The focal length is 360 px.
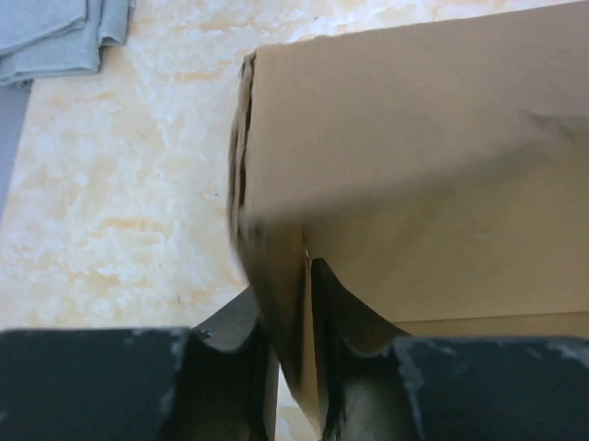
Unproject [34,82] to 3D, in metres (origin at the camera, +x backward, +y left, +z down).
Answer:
(-0.376, 0.280, -0.147)

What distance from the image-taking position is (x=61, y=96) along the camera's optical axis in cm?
36.2

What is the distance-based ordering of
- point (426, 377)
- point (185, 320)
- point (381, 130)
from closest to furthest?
point (426, 377)
point (381, 130)
point (185, 320)

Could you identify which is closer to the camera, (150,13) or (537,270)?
(537,270)

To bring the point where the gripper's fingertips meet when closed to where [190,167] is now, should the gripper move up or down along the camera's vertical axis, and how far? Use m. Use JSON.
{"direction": "up", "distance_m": 0.065}

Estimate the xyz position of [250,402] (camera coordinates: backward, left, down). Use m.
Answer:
(-0.058, 0.008, 0.030)

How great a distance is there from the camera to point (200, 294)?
0.289 m

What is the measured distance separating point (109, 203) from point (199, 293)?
12.5 centimetres

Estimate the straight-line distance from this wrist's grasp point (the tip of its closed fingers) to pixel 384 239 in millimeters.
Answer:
63

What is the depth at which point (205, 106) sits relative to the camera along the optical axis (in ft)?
1.043

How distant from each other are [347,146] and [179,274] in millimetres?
244

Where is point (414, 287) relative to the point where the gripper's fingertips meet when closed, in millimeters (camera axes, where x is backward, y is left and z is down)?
(-60, -66, 19)

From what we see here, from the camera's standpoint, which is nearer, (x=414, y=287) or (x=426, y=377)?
(x=426, y=377)

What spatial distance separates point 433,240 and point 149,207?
0.238 metres

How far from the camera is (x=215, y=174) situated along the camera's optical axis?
0.304 metres

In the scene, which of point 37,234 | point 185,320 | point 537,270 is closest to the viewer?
point 537,270

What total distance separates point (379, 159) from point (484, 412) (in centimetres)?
6.3

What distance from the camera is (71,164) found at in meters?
0.344

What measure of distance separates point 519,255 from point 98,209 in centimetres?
33.3

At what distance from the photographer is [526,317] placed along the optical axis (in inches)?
8.49

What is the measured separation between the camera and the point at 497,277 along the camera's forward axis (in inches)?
7.98

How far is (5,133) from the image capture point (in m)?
0.391

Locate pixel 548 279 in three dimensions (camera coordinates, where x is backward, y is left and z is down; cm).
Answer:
(-20.1, -14.1, 3.3)

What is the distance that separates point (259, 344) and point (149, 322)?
10.40 inches

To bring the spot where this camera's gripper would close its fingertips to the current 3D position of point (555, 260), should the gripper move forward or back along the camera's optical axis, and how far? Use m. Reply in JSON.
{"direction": "forward", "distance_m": 0.045}

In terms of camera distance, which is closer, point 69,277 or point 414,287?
point 414,287

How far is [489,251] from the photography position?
0.194m
